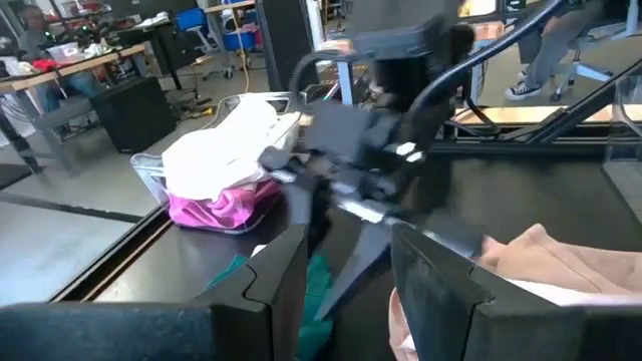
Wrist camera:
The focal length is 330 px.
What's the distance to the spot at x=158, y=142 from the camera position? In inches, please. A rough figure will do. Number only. 134
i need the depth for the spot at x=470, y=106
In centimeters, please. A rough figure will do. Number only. 55
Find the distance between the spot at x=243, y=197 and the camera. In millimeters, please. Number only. 419
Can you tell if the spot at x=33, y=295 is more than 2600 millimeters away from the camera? No
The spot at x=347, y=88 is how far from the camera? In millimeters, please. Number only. 1759
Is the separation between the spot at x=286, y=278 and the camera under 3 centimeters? No
